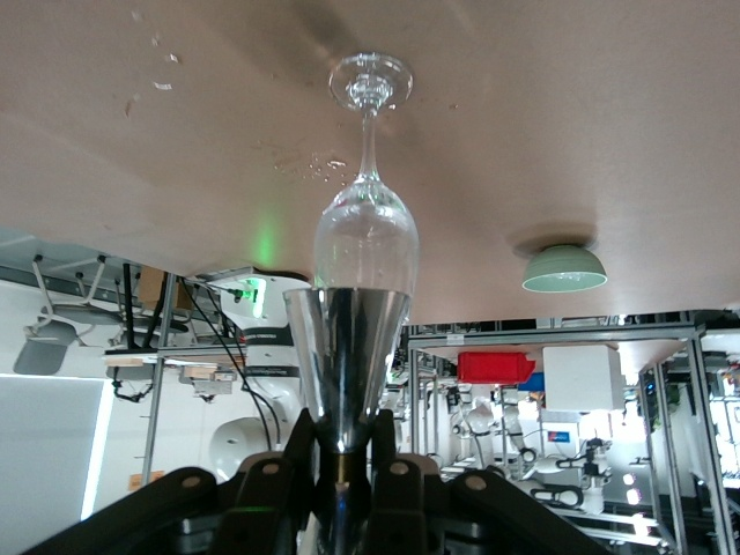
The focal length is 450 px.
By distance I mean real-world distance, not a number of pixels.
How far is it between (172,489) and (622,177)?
0.552 meters

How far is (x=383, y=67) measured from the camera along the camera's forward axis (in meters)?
0.345

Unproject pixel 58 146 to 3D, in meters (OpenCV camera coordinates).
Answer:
(-0.327, -0.141, 0.460)

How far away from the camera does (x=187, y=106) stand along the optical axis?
0.397 metres

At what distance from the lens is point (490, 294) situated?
3.556 ft

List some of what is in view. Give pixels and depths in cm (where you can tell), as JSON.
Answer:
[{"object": "glass", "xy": [365, 231]}, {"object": "jigger", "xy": [347, 360], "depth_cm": 13.0}]

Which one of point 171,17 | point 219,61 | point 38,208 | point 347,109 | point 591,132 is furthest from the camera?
point 38,208

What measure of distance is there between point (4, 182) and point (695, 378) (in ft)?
7.003

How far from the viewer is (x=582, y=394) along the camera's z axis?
192.2cm

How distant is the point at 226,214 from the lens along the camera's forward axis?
24.87 inches

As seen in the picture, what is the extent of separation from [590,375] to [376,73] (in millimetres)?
1908

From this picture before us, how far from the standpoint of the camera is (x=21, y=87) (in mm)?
373

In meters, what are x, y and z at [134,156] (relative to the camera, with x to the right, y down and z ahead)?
(-0.258, -0.136, 0.479)

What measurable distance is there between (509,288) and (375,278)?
2.549ft

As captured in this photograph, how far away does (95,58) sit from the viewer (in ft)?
1.115

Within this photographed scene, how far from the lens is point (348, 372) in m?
0.130

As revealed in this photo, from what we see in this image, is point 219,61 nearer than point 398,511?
No

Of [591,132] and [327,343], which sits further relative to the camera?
[591,132]
